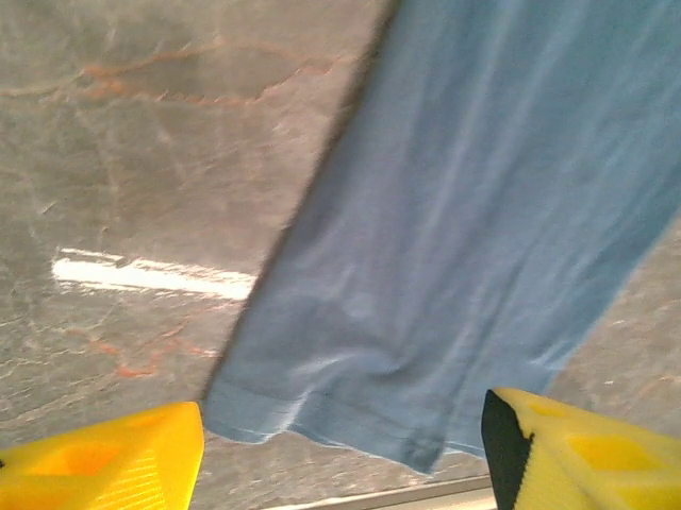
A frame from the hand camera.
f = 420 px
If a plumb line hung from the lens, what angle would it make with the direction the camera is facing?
33 deg
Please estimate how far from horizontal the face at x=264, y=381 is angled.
0 deg
